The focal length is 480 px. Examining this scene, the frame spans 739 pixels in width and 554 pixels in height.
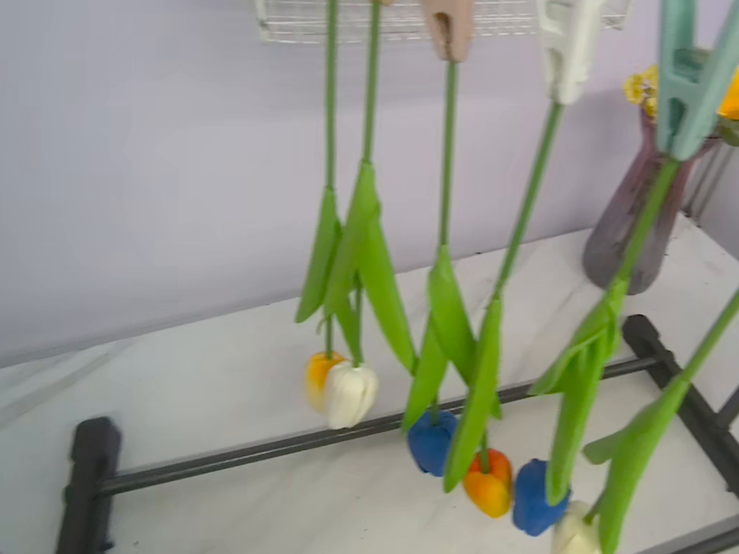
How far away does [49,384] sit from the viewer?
0.528 m

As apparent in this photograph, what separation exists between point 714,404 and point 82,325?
69.1 cm

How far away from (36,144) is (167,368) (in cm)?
21.2

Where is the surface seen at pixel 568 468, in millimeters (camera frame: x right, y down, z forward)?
(106, 95, 234)

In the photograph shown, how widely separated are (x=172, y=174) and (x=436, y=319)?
1.130 ft

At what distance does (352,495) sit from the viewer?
0.423m

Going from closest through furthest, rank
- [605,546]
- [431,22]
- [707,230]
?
[431,22] < [605,546] < [707,230]

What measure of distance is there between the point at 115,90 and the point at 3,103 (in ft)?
0.247

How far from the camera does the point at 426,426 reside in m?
0.318

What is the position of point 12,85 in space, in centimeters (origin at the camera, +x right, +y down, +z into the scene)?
(-26.1, -13.2, 43.8)

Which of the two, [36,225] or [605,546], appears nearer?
[605,546]

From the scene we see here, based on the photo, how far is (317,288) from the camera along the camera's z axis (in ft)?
1.100

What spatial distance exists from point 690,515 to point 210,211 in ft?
1.800

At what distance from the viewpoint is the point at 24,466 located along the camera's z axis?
0.465 metres

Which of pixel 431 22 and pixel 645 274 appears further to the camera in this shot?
pixel 645 274

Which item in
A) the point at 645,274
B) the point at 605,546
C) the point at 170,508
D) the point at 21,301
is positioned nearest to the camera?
the point at 605,546

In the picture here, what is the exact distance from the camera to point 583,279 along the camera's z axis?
62.2 cm

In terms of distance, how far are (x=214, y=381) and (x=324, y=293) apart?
243 millimetres

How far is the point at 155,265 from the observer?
1.831 ft

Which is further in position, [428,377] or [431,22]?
[428,377]

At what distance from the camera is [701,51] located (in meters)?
0.127

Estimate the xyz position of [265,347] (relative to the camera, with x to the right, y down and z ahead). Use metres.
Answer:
(-0.107, 0.074, 0.552)

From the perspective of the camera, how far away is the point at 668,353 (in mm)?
494
